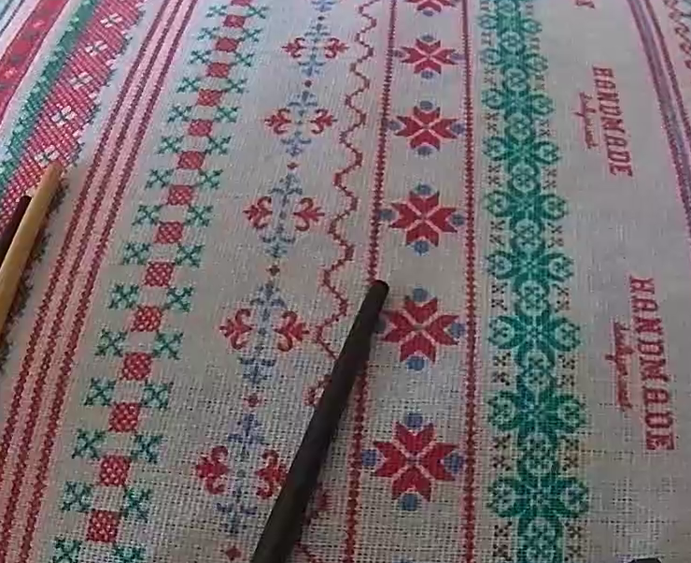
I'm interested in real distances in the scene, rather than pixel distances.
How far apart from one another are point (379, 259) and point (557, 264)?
3.9 cm

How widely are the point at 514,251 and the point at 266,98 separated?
77 millimetres

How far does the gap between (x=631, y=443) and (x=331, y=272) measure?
2.82 inches

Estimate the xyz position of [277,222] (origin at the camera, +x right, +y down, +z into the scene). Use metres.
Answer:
(-0.015, -0.014, 0.157)

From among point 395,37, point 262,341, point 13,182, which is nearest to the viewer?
point 262,341

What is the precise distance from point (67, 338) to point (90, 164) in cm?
5.1

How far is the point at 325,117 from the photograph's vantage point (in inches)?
6.87

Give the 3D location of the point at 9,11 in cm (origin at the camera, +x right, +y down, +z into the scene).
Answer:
(-12.0, -10.0, 21.5)

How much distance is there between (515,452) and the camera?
125 millimetres

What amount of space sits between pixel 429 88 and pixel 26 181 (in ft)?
0.356

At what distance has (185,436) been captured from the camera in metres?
0.129

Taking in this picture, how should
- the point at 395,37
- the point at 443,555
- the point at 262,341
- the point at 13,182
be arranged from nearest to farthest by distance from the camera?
1. the point at 443,555
2. the point at 262,341
3. the point at 13,182
4. the point at 395,37

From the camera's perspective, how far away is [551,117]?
0.569 feet

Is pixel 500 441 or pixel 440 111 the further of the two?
pixel 440 111

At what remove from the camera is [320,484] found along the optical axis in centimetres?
12.3

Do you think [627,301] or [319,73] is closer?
[627,301]

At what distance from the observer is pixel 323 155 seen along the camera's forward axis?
16.7 centimetres

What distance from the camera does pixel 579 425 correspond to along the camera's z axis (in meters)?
0.127

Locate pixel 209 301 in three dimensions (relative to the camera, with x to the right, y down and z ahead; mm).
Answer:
(-29, 4, 146)

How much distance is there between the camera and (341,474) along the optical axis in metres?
0.124

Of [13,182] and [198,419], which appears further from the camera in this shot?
[13,182]

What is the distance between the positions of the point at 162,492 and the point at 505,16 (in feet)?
0.539

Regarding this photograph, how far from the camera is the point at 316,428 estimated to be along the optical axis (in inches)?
5.03
